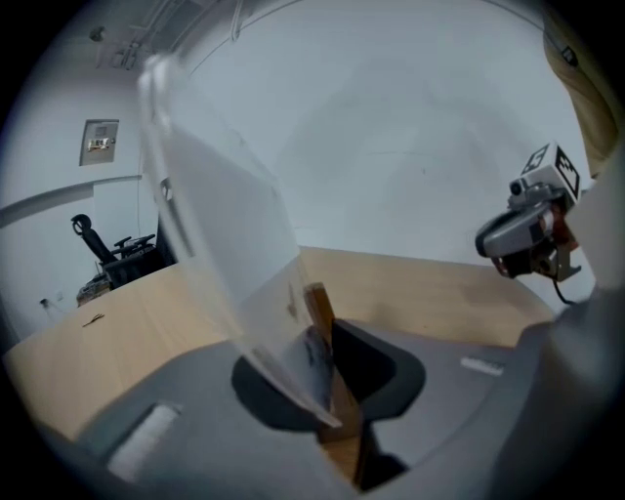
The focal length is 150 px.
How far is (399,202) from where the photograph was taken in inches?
15.04

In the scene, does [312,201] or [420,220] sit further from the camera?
[312,201]

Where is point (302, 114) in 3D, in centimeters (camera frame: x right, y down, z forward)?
(-5.3, -45.6, 40.4)

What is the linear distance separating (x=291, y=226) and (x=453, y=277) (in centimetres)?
50.7

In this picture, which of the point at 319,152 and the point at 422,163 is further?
the point at 319,152

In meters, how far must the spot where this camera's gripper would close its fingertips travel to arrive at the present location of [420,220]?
0.410

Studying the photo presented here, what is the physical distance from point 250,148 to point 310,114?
0.277 metres

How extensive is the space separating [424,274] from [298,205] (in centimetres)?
42.9

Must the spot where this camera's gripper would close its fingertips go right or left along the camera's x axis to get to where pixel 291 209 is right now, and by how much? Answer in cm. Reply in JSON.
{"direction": "left", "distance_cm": 10.2}

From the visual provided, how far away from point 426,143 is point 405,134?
0.208ft

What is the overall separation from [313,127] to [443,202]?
1.514 feet

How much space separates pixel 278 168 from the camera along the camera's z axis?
48.9 centimetres

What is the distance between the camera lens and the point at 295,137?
436 millimetres

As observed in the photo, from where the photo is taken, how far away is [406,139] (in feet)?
1.064

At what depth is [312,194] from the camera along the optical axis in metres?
0.472

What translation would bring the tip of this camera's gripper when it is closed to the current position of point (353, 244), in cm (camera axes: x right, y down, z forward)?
(10.4, -6.2, 35.2)

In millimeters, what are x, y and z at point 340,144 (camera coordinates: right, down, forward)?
(69, -317, 395)

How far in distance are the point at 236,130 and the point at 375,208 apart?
0.678 m

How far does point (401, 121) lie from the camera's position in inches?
12.29

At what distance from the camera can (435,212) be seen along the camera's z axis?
35.1 cm

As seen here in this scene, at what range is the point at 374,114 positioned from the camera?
33.3 centimetres

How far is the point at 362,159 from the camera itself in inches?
15.22

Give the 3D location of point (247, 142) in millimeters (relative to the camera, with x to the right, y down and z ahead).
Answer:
(-294, -441, 506)
